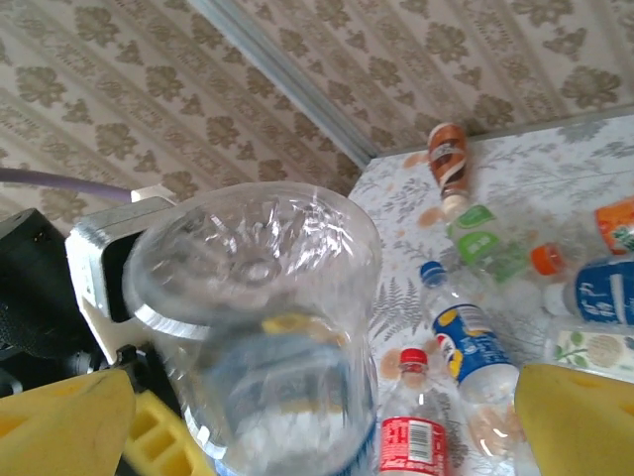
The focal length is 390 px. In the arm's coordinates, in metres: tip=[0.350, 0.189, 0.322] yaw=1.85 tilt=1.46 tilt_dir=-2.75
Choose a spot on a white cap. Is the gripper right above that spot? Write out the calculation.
White cap: pixel (553, 293)
Going straight down, the gripper lands: below the image
Offset right in the image: about 0.045 m
Offset up in the image: about 0.204 m
Image right, in the arm's axes = (cos(yaw), sin(yaw)) = (cos(1.85), sin(1.85)) = (-0.276, 0.961)
Image up, in the arm's axes = (-sin(yaw), cos(yaw)) = (-0.961, -0.276)
Move = offset right * image right + offset up * image up = 0.045 * (-0.276, 0.961) + 0.204 * (-0.961, -0.276) = (-0.208, -0.013) m
Target = tip + move = (0.350, 0.189) + (-0.208, -0.013) = (0.142, 0.176) m
Distance to move = sqrt((-0.208)^2 + (-0.013)^2) = 0.208 m
Lined up (within 0.02 m)? 0.208 >= 0.02, so no
